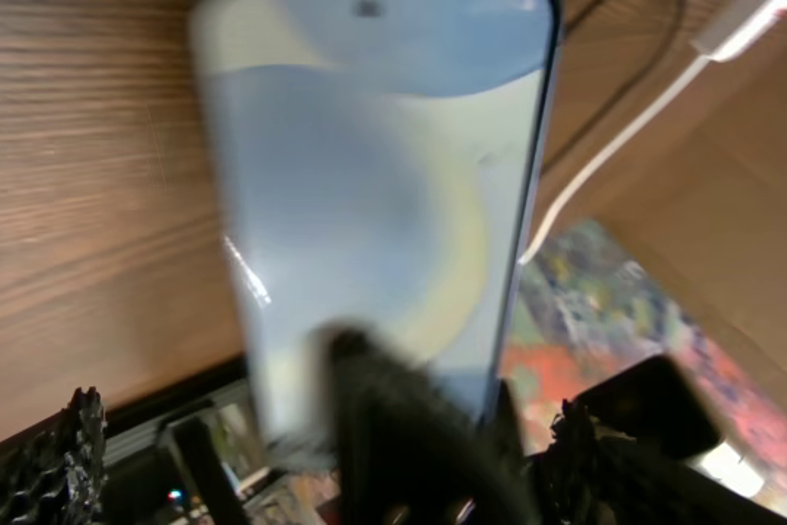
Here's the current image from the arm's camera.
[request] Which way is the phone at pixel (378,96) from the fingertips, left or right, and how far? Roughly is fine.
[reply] right by 0.01 meters
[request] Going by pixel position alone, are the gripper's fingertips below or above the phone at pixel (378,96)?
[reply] below
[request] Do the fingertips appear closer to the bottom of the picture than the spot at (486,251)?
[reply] yes
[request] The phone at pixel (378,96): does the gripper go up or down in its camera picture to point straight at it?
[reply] up
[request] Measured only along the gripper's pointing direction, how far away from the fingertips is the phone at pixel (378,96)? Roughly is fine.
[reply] 0.03 meters
